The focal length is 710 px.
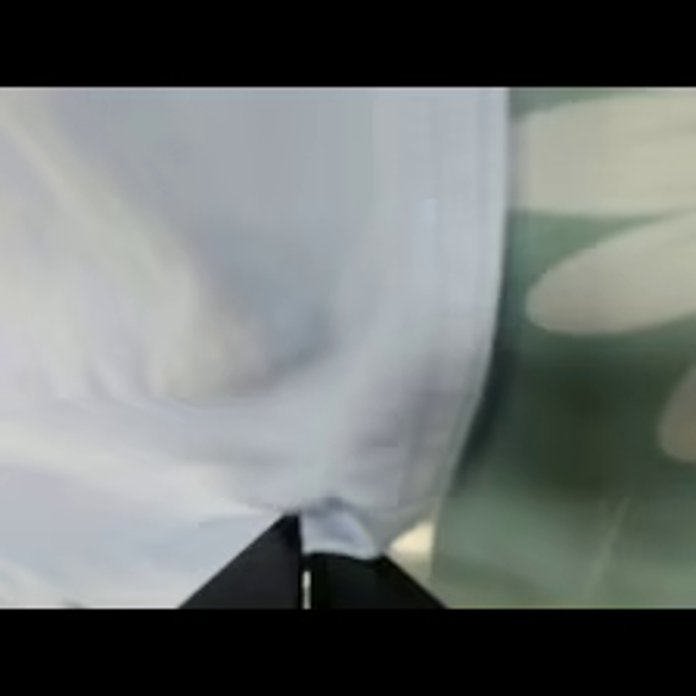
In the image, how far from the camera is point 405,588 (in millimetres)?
139

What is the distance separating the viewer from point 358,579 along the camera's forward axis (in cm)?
14.4

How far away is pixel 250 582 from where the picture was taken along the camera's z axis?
0.460ft

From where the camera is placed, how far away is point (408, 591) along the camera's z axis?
0.138m

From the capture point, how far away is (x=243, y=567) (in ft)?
0.499
